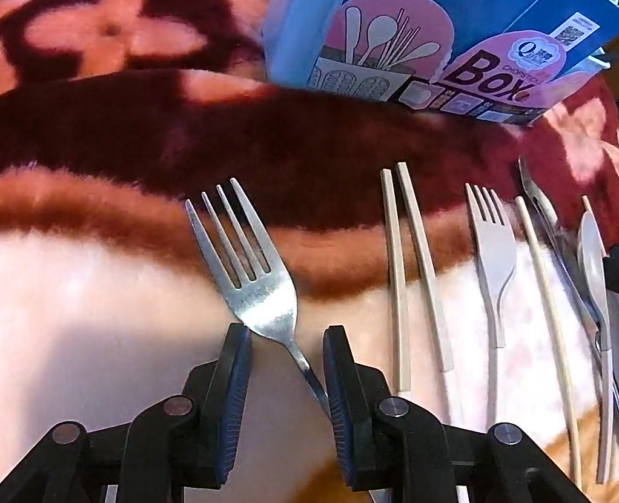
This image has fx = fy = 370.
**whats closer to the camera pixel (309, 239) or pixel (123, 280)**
That's pixel (123, 280).

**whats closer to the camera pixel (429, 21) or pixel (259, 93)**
That's pixel (429, 21).

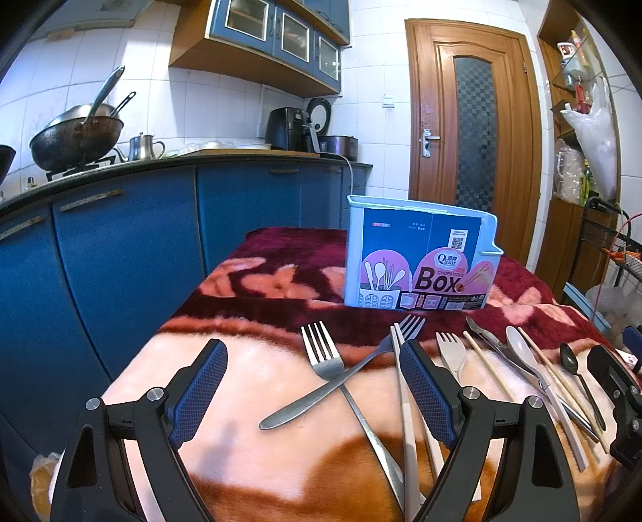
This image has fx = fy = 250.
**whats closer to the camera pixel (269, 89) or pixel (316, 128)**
That's pixel (269, 89).

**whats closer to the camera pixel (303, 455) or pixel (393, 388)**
That's pixel (303, 455).

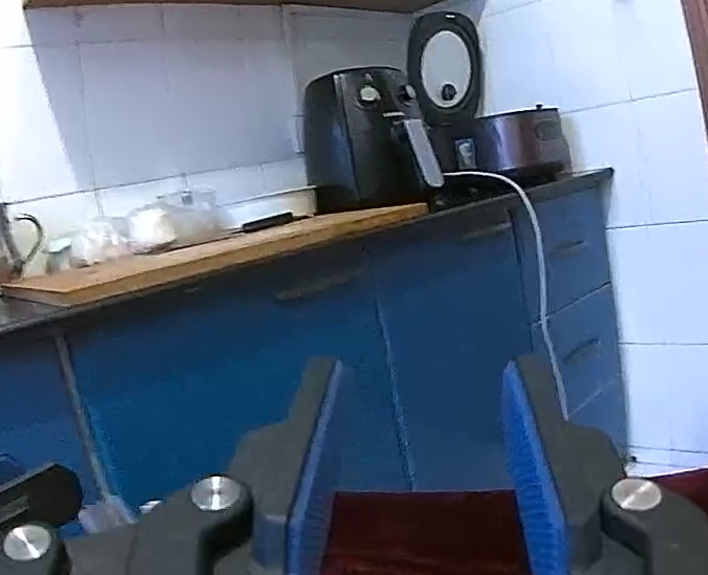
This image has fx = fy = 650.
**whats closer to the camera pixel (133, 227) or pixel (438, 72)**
That's pixel (133, 227).

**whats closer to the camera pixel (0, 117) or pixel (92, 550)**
That's pixel (92, 550).

